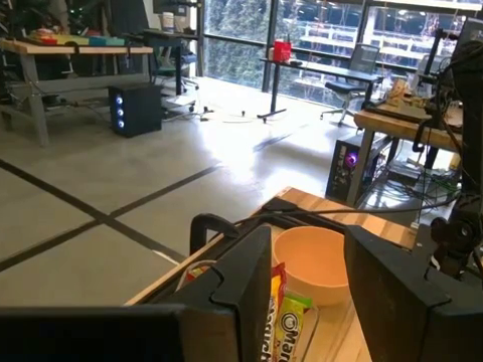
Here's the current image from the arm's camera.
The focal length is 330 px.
Distance from the claw tips to the packet located at [297, 305] is estimated at 28 centimetres.
